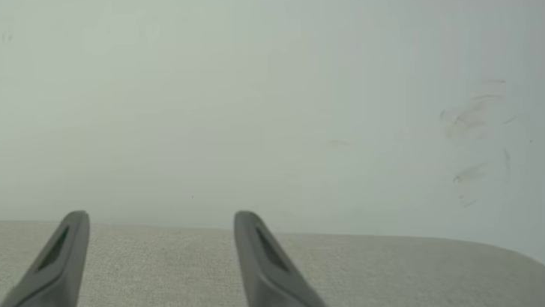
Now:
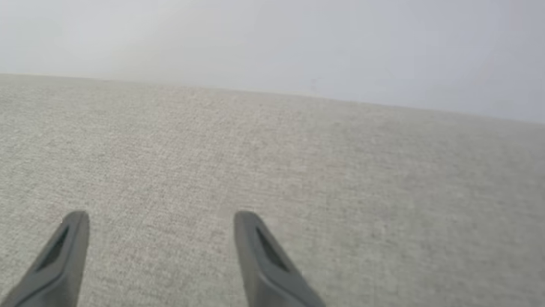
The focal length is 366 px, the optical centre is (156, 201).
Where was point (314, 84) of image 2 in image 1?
[172, 209]
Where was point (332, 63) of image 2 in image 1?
[180, 196]
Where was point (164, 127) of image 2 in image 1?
hidden
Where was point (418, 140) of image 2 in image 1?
[201, 255]
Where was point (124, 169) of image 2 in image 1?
hidden
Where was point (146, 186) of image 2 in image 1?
hidden
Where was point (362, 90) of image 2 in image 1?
[202, 211]
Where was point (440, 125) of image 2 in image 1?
[217, 244]
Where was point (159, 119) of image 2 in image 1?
hidden
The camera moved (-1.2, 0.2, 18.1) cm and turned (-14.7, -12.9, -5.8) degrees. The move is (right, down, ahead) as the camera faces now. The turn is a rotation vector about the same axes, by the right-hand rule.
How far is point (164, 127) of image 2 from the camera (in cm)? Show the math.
In image 1: hidden, so can't triangulate
Depth ≈ 23.6 cm
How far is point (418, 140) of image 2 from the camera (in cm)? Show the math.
In image 1: (201, 255)
Lens distortion: small
With the camera's turn undone = (201, 255) rotated by (14.7, 12.9, 5.8) degrees = (287, 170)
Parallax in x = 287 − 418 = -131 px
Pixels from centre = 287 − 156 = 131 px
Depth = (focal length × move right − pixels from centre × move ahead) / parallax = (366 × (-1.2) − 131 × 18.1) / (-131) = (-439.2 − 2371.1) / (-131) = -2810.3 / (-131) = 21.5 cm
